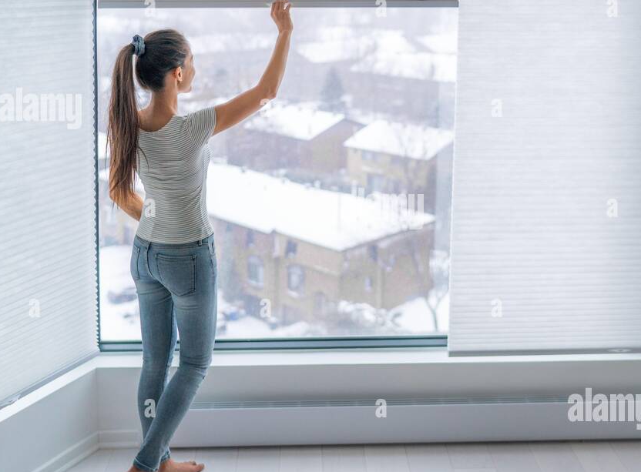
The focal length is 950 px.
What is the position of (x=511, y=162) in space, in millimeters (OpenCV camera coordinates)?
(757, -294, 3753)

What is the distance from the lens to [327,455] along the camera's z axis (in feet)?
12.7

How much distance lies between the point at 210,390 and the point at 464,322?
1.09 m

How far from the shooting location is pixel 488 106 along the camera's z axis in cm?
371

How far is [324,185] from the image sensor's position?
400 centimetres

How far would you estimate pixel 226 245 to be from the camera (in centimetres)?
403

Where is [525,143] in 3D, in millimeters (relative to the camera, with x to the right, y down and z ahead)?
(811, -367, 3742)

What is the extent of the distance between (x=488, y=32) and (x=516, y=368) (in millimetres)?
1397

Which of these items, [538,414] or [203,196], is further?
[538,414]

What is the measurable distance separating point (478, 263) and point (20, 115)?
182 centimetres

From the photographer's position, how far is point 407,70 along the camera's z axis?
3.90 metres

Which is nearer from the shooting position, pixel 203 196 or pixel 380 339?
pixel 203 196

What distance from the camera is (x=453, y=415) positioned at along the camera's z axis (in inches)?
155

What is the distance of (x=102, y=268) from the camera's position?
4.04 meters

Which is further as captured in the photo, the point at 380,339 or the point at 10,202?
the point at 380,339

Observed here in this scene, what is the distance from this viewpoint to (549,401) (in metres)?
3.96

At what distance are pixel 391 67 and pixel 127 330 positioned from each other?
1.56m

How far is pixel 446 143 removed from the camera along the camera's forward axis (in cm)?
397

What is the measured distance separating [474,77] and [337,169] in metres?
0.70

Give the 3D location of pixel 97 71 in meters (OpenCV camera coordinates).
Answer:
(-0.88, -0.65, 3.84)

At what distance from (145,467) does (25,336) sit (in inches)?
26.2
